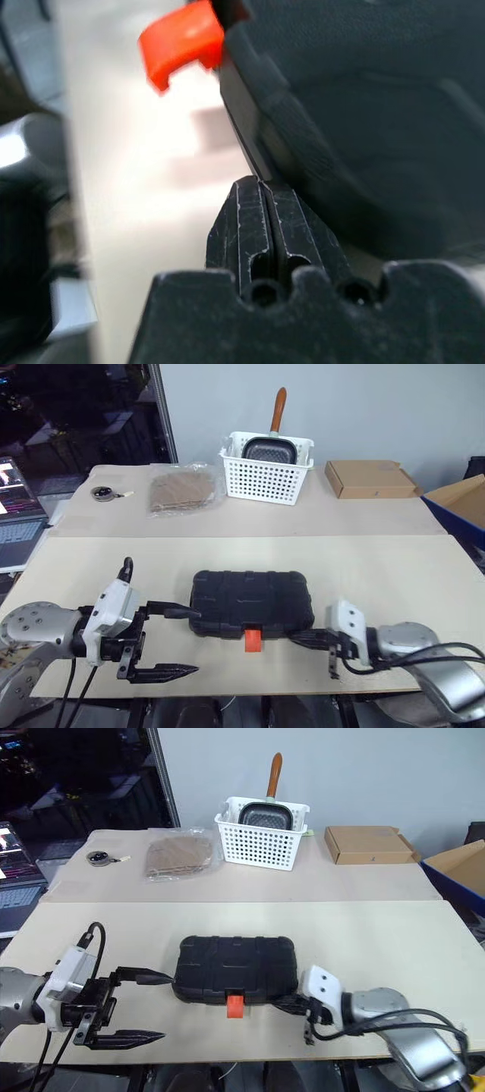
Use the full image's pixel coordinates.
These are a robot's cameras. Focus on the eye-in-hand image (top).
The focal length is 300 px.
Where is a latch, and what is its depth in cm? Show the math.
Location: (183, 39)
Endpoints: (144, 64), (221, 26)
Size in the image = √((221 − 144)² + (64 − 26)²) = 86 px
Physical size ≈ 3.6 cm
Distance = focal length × physical size / size in the image = 300 × 3.6 / 86 = 12.6 cm
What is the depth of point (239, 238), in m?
0.065
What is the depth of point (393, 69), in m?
0.108
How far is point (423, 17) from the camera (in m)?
0.118
